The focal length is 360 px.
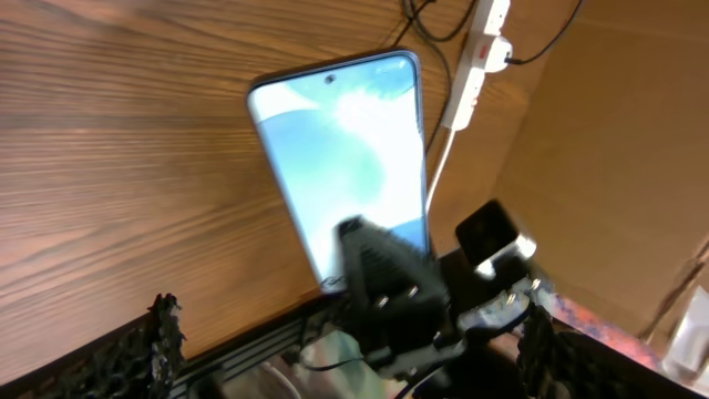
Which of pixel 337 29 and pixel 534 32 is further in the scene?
pixel 534 32

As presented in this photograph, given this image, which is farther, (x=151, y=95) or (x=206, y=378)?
(x=206, y=378)

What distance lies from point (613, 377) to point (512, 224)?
0.18 m

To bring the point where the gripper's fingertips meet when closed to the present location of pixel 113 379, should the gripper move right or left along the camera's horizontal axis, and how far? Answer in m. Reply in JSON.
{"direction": "left", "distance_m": 0.047}

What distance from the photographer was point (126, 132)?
0.27 metres

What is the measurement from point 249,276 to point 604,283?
85.0 cm

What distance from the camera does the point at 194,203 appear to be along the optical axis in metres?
0.34

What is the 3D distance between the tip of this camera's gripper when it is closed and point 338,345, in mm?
541

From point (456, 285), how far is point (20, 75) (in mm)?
306

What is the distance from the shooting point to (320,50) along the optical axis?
362 mm

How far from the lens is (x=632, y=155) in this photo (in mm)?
771

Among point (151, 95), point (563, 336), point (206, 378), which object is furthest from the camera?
point (206, 378)

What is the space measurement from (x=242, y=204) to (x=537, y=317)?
0.33 meters

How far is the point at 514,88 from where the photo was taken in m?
0.78

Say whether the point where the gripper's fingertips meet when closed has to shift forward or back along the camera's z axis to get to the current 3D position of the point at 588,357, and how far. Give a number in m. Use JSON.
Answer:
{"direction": "back", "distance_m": 0.025}

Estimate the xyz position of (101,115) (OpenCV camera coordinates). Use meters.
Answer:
(-0.180, -0.060, 0.252)

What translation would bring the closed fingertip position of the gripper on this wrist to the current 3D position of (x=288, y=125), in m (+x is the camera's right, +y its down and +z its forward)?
(-0.029, -0.067, 0.065)

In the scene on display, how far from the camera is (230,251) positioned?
397 mm

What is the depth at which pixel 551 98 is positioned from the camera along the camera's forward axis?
2.802ft

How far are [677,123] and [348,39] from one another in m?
0.73

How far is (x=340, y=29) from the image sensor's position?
1.208 ft

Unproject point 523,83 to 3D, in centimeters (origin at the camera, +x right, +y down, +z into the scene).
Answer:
(37.6, -26.1, 80.2)

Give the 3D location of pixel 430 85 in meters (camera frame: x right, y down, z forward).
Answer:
(0.111, -0.169, 0.532)

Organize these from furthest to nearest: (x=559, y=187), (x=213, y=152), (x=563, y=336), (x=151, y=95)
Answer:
(x=559, y=187) > (x=213, y=152) > (x=151, y=95) > (x=563, y=336)

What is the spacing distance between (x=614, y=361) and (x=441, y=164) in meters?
0.61

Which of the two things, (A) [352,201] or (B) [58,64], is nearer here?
(A) [352,201]

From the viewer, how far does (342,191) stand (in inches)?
7.49
